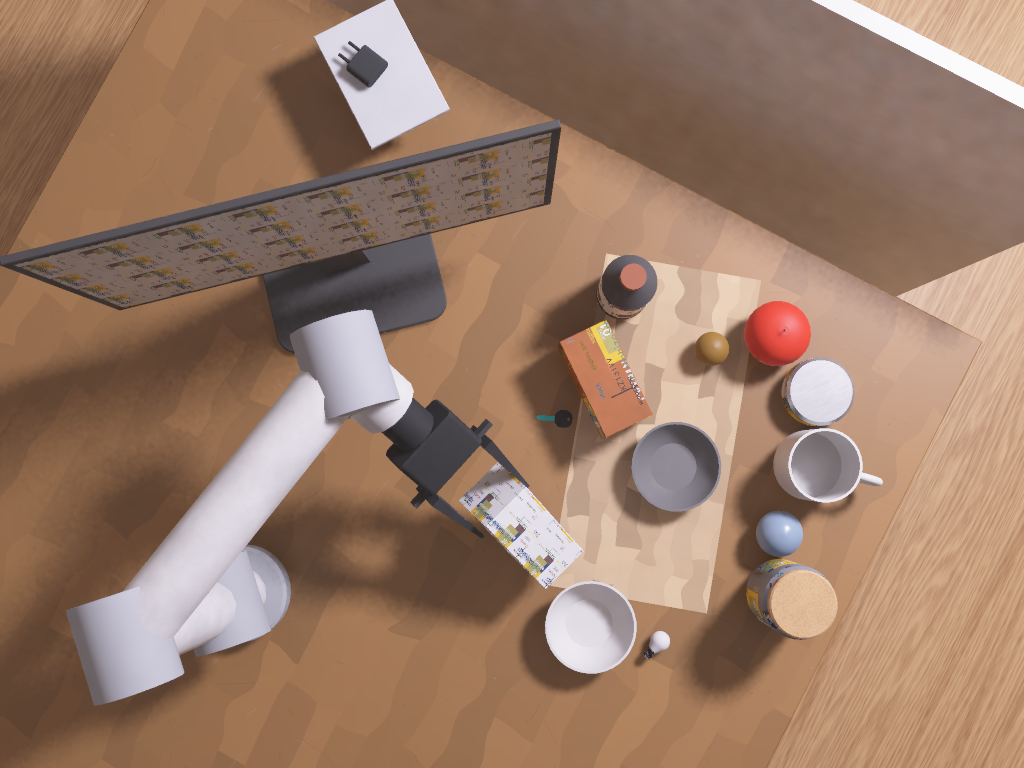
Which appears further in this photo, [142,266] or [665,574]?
[665,574]

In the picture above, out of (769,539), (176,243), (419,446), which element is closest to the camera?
(176,243)

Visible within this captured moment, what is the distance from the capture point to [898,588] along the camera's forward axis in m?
2.352

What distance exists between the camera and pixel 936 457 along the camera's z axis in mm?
2368

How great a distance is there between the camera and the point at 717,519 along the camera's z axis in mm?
1482

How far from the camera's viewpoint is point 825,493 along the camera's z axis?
1.479 m

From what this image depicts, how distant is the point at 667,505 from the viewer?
145.7 centimetres

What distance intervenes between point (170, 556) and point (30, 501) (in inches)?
16.83

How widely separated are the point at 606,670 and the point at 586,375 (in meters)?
0.360

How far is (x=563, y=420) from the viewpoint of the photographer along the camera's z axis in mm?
1487

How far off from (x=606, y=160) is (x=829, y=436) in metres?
0.448

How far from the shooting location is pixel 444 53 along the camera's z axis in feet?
6.826

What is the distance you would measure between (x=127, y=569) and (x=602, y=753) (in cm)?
63.8

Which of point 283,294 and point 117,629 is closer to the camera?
point 117,629

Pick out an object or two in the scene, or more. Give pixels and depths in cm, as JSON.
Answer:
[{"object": "box", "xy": [521, 525], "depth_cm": 134.7}, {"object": "charger", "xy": [365, 65], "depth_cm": 141.7}]

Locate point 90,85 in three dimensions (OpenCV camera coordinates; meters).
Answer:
(-0.867, -0.614, 2.420)

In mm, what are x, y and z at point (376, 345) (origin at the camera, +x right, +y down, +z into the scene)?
(-138, -39, 1202)

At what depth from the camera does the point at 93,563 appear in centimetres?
148.0
